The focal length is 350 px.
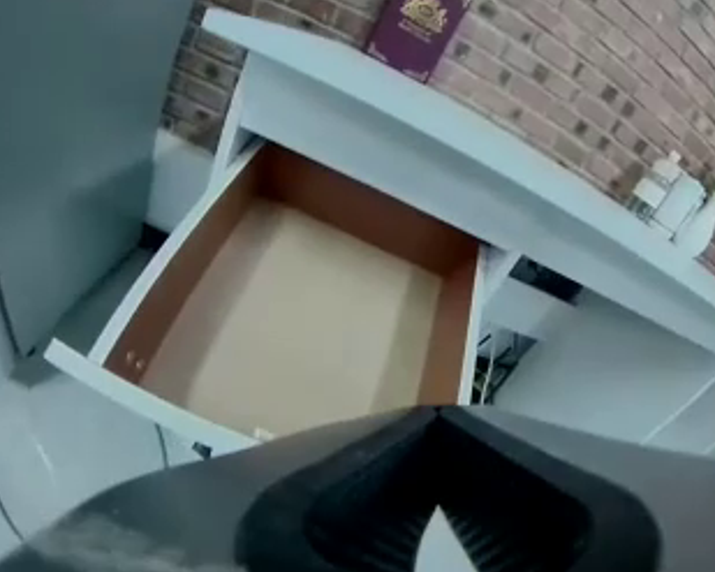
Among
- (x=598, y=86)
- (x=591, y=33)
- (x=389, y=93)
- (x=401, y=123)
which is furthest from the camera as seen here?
(x=598, y=86)

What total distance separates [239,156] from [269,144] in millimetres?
47

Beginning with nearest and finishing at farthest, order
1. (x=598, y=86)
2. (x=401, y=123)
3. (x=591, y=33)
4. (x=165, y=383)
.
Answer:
1. (x=401, y=123)
2. (x=165, y=383)
3. (x=591, y=33)
4. (x=598, y=86)

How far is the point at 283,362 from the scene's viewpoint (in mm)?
376

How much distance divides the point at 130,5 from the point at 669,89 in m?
1.22

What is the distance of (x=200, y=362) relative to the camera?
0.35 metres

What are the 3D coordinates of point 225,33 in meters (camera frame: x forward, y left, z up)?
(0.205, 0.100, 0.171)

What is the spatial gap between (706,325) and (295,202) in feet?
2.11

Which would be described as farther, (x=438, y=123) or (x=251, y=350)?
(x=251, y=350)

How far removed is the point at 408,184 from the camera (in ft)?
1.02

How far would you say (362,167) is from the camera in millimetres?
310

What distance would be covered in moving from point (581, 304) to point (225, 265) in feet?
2.89

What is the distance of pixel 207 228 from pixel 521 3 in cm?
78.4

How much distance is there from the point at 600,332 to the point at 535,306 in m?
0.18

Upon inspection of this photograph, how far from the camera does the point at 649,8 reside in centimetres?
48.4

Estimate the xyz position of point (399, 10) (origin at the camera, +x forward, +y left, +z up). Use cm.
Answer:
(57.8, -6.5, 56.1)

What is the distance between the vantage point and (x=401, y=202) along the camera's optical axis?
0.40 m

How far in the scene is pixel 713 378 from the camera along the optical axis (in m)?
0.44

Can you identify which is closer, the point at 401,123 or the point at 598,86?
the point at 401,123

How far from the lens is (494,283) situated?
1.197 feet

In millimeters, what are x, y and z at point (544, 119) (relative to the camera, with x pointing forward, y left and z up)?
(705, -451, 403)

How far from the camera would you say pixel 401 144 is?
29.1cm

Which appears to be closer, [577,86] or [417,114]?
[417,114]
